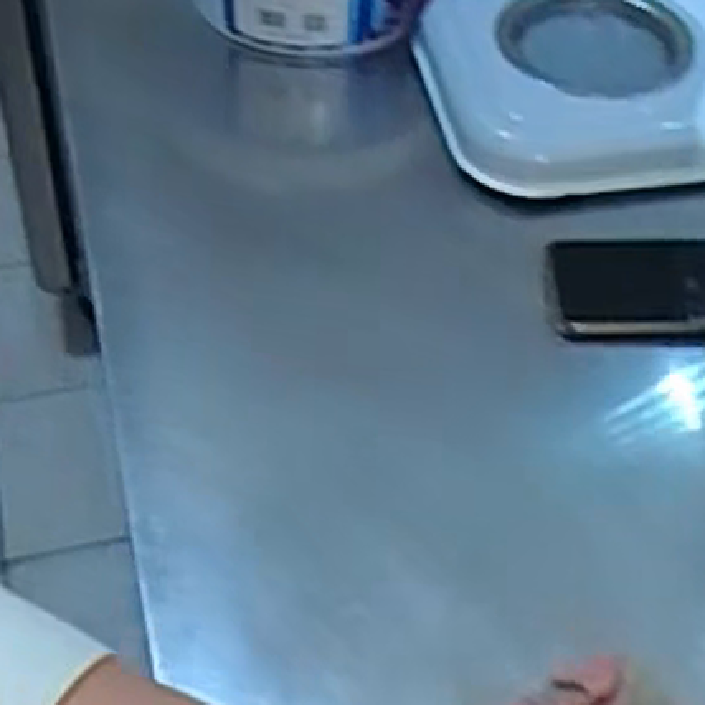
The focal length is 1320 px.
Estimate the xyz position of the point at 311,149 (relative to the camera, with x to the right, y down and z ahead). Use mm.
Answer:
(-32, -160, 1040)

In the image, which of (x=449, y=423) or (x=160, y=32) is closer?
(x=449, y=423)

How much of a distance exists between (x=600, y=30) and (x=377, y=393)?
34.0 cm

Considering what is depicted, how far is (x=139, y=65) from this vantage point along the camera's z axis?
1.21m

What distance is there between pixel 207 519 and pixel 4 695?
0.35 meters

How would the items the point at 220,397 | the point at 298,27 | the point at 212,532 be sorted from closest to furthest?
the point at 212,532
the point at 220,397
the point at 298,27

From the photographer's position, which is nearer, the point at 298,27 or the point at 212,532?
the point at 212,532

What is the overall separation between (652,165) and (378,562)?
0.34 meters

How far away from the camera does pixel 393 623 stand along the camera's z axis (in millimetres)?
668

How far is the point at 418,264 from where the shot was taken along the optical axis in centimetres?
85.6

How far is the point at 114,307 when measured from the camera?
0.81 m

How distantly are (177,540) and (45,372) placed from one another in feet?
3.54

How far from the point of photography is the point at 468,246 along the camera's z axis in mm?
859

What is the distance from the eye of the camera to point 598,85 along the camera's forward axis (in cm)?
88.8

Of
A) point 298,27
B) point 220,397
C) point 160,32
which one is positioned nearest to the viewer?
point 220,397

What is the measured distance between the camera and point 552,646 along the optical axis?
0.65 metres

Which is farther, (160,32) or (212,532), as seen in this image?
(160,32)

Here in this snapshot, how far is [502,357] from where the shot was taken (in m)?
0.79

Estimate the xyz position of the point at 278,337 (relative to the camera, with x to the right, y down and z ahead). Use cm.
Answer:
(-4.6, -1.0, 82.2)

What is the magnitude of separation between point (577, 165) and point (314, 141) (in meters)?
0.26

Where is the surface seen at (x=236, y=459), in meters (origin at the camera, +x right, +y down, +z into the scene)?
(-0.064, 0.060, 0.745)

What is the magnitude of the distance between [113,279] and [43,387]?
942 millimetres

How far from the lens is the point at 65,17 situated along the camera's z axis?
4.137 feet
